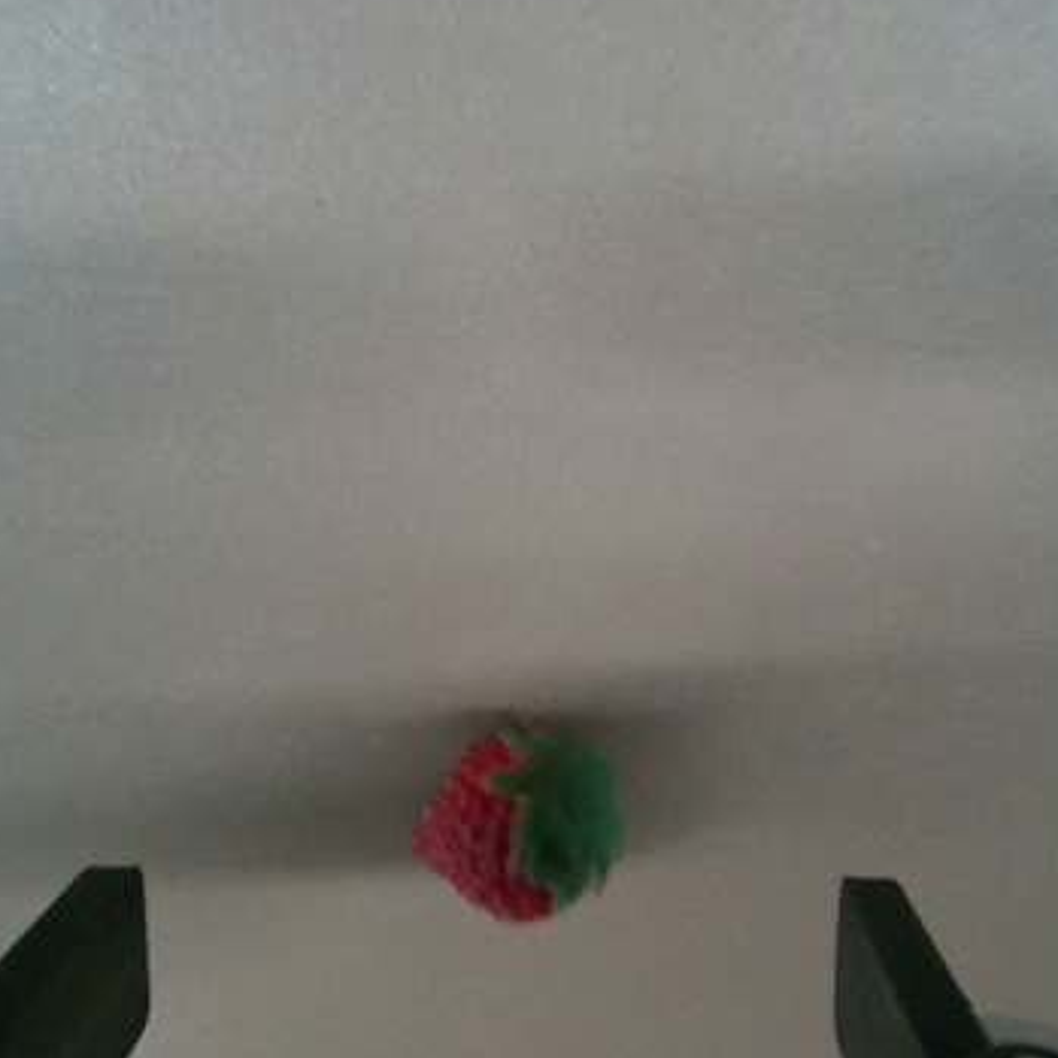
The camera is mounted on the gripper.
How far should the jaws open to grab the strawberry? Answer: About 1.2 inches
At what distance from the camera does the strawberry appear? Answer: About 7.4 inches
